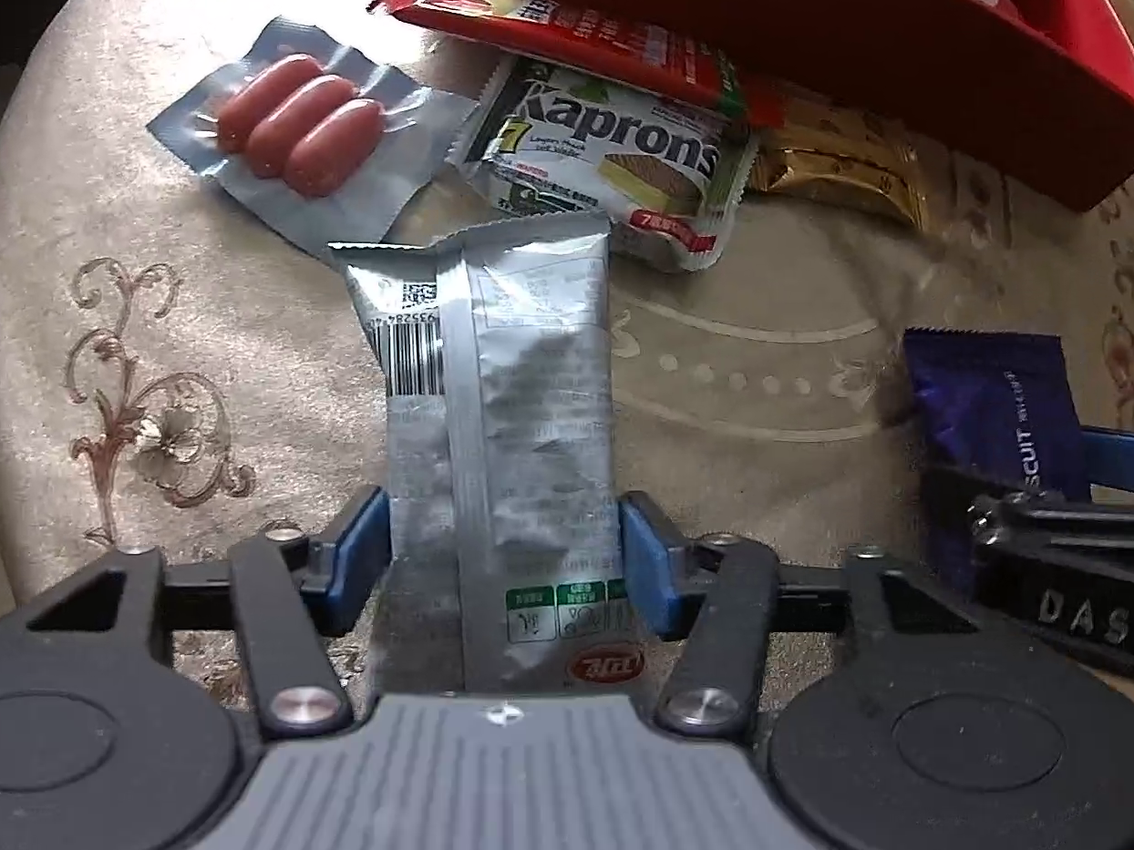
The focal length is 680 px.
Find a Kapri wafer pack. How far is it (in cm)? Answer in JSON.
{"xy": [554, 139], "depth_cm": 18.8}
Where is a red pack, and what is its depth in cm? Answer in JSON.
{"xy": [645, 56], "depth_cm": 19.4}
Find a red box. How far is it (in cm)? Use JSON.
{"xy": [1051, 98], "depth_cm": 18.1}
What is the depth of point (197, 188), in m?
0.194
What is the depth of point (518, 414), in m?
0.138
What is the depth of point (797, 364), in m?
0.183
